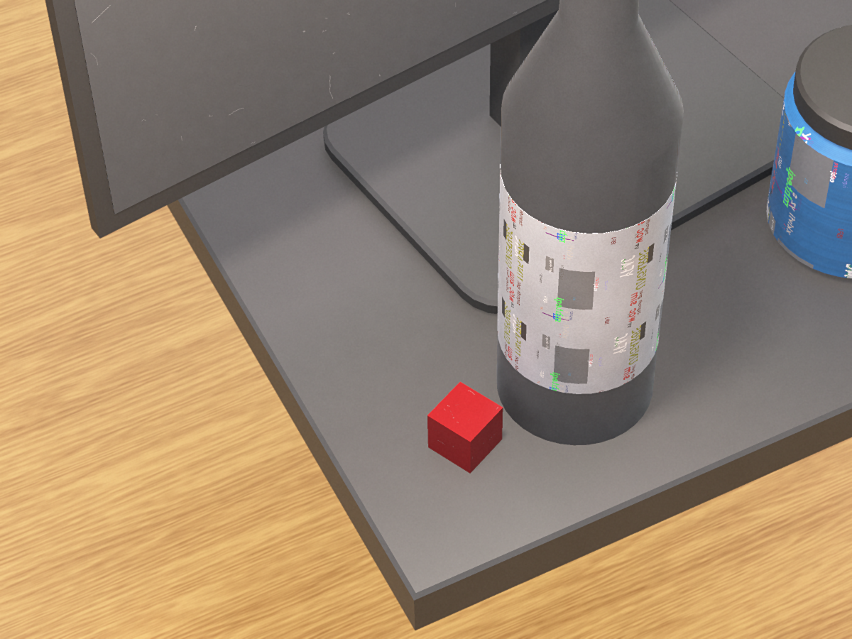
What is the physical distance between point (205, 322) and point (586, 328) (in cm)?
111.0

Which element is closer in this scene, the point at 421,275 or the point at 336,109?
the point at 336,109

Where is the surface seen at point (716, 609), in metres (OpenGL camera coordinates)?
(0.247, -0.247, -1.799)

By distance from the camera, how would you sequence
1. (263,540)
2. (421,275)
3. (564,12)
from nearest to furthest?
(564,12) < (421,275) < (263,540)

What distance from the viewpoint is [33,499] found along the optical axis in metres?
1.88

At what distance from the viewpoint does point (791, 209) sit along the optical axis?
104.9cm

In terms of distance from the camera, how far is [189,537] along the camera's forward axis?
185.3cm

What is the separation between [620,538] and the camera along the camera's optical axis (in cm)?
100.1

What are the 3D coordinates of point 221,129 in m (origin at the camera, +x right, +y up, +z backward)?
(-0.092, 0.086, -0.955)

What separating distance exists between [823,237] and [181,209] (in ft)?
1.09

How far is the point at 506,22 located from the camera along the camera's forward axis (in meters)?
1.03

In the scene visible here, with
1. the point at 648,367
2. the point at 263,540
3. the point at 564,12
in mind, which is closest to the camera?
the point at 564,12

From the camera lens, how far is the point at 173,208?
1130 mm

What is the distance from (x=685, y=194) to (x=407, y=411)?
194 millimetres

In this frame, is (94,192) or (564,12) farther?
(94,192)

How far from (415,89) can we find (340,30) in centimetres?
18.8

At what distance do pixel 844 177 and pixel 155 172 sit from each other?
32.6 centimetres

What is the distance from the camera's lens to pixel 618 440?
100.5cm

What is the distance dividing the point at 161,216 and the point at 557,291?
122.3 cm

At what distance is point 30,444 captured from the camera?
1921mm

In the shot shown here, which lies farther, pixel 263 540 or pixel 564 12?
pixel 263 540

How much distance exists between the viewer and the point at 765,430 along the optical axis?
3.304 feet

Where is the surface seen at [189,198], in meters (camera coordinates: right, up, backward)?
(-0.124, 0.063, -1.109)
